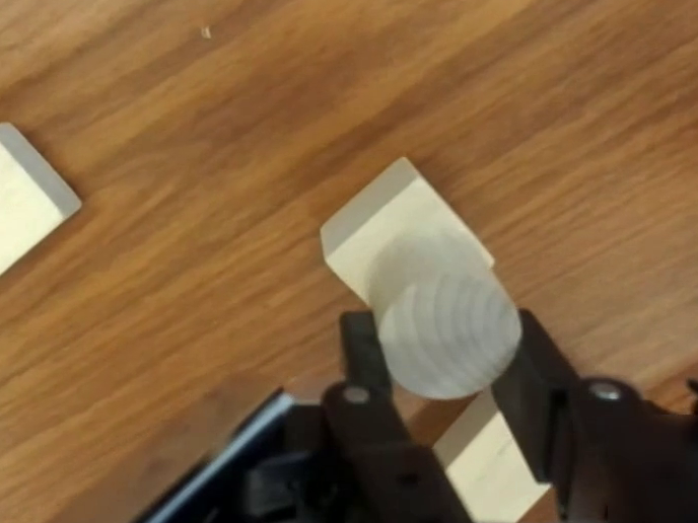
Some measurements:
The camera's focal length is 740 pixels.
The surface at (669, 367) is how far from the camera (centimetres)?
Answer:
~22.2 centimetres.
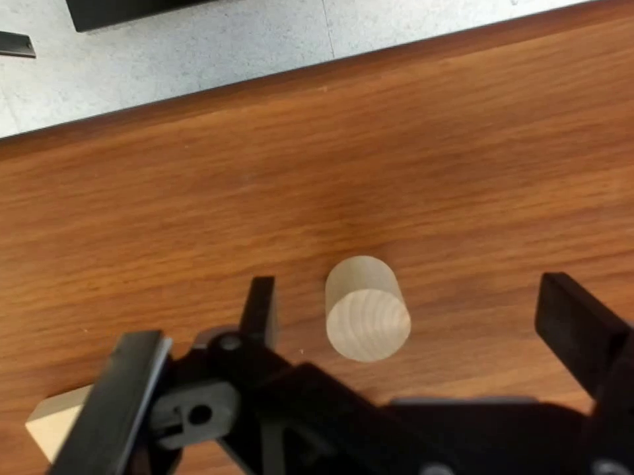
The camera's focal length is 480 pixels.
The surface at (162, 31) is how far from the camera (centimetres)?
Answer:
~87.4 centimetres.
